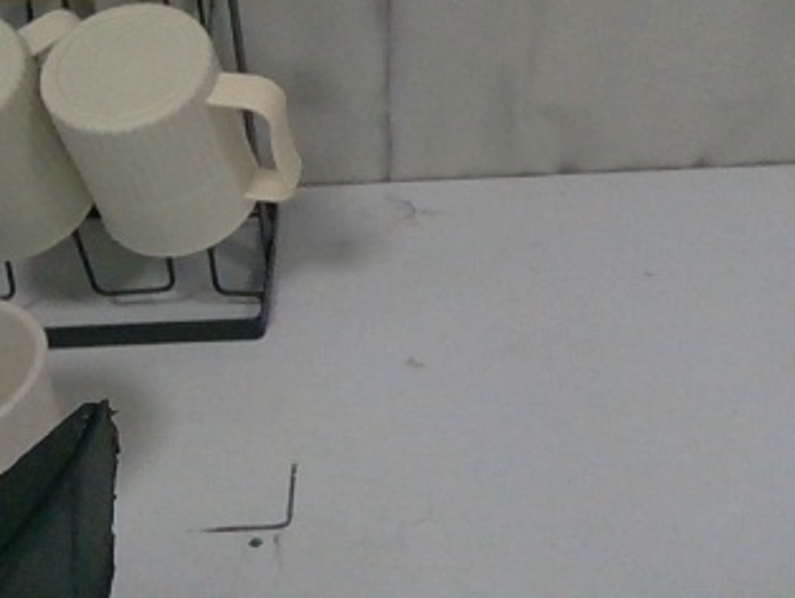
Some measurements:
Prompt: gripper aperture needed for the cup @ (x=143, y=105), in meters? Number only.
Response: 0.084

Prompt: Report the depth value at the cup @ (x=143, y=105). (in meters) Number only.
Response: 0.418

